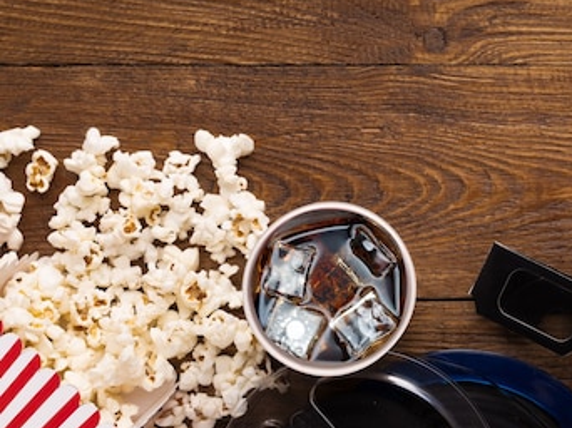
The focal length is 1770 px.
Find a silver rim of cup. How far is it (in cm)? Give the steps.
Pixel: (333, 214)
Endpoints: (321, 375), (333, 201)
Size in the image = √((333 − 321)² + (375 − 201)²) = 174 px
Actual size ≈ 8.8 cm
Distance = focal length × actual size ÷ size in the image = 1770 × 8.8 ÷ 174 = 89.5 cm
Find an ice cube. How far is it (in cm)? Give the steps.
Pixel: (363, 323)
Endpoints: (343, 341), (383, 305)
Size in the image = √((383 − 343)² + (341 − 305)²) = 54 px
Actual size ≈ 2.8 cm
Distance = focal length × actual size ÷ size in the image = 1770 × 2.8 ÷ 54 = 91.8 cm
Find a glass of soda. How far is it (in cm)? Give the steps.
Pixel: (330, 288)
Endpoints: (281, 361), (377, 216)
Size in the image = √((377 − 281)² + (361 − 216)²) = 174 px
Actual size ≈ 8.9 cm
Distance = focal length × actual size ÷ size in the image = 1770 × 8.9 ÷ 174 = 90.5 cm
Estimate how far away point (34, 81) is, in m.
0.950
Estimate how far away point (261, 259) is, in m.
0.899
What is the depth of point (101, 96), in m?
0.951
